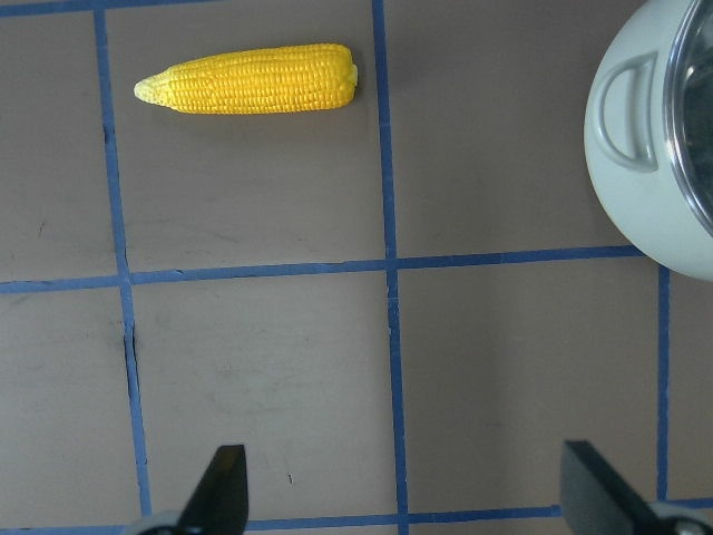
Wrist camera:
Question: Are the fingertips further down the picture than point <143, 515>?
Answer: No.

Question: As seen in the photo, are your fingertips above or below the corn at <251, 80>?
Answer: Below.

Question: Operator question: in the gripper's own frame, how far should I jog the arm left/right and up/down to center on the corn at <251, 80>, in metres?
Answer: Left: 0.10 m, then up: 0.18 m.

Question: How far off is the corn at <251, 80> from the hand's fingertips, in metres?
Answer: About 0.33 m.

